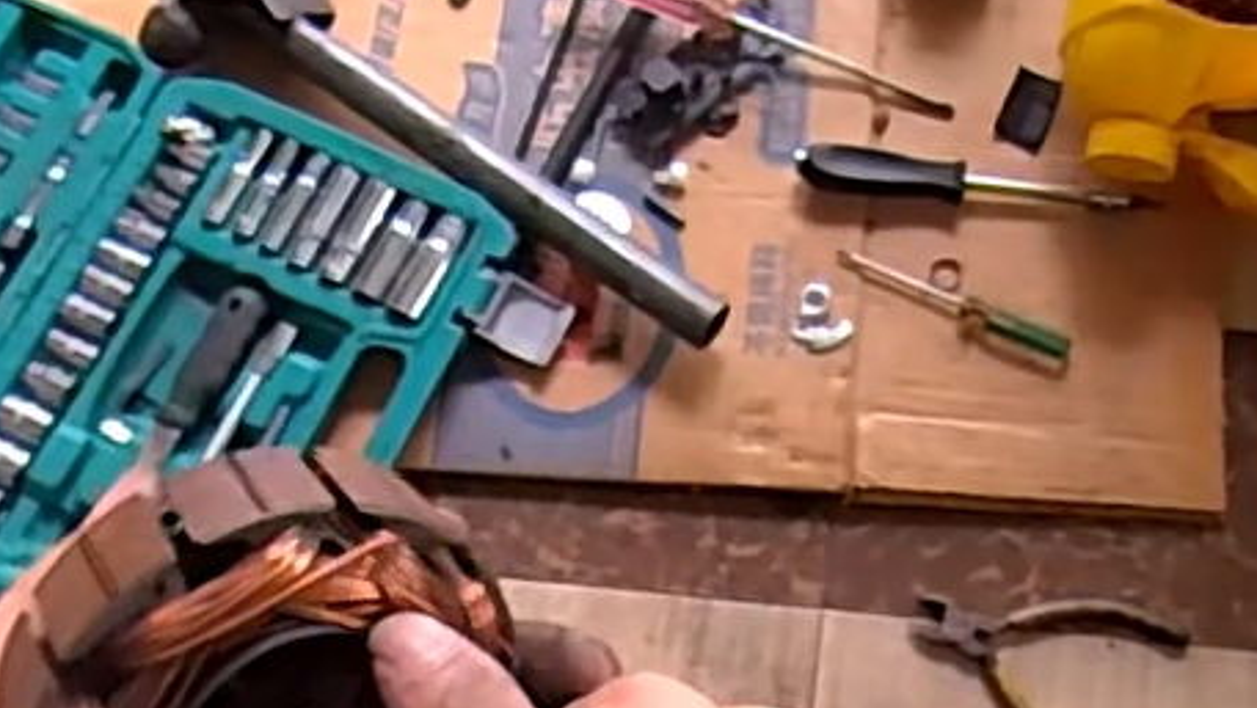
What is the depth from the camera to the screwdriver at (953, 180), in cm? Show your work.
Edges: (795, 162), (1151, 203)
Physical size across the line of sight ≈ 17.1 cm
Apparent size = √((1151 − 795)² + (203 − 162)²) = 358 px
Focal length ≈ 1560 px
Depth = focal length × physical size / apparent size = 1560 × 17.1 / 358 = 74.5 cm
